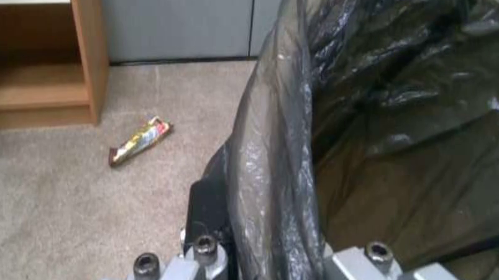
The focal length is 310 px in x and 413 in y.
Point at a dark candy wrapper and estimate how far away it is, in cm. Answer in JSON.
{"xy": [140, 140], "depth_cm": 85.5}
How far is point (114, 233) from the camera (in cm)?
69.0
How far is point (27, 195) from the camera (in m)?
0.74
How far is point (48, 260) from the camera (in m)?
0.64
